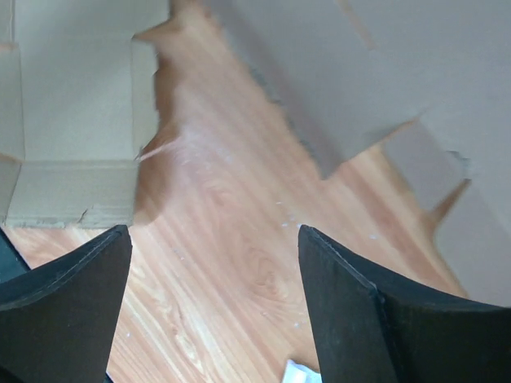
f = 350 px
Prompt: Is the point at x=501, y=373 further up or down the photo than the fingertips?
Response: down

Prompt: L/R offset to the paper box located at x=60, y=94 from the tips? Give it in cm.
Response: 12.5 centimetres to the left

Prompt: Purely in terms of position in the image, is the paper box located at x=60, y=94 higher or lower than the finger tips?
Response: higher

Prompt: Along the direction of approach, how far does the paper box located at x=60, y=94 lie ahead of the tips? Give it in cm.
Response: 17.3 centimetres

